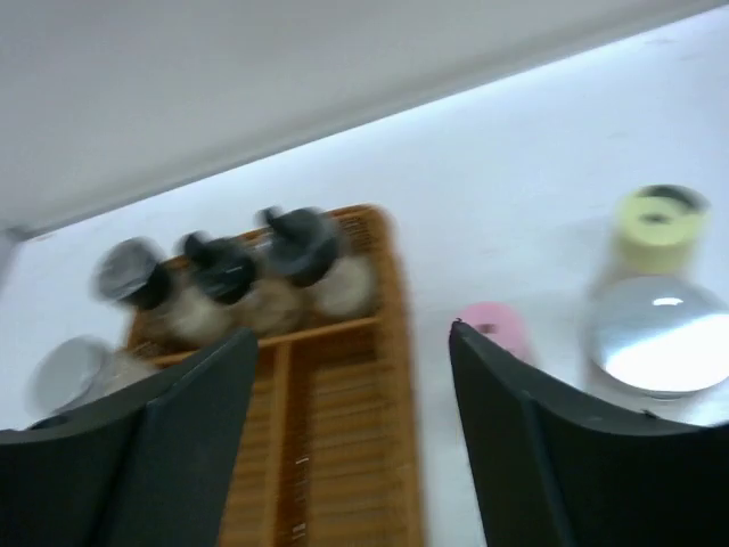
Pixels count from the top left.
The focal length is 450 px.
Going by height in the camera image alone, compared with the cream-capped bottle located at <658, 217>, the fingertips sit lower.
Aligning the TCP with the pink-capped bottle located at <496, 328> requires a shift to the right.
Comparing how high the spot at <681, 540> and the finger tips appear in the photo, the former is lower.
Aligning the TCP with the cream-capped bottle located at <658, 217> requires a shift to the right.
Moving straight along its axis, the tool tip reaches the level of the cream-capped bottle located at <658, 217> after 0.12 metres.
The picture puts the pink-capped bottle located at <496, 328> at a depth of 0.27 metres.
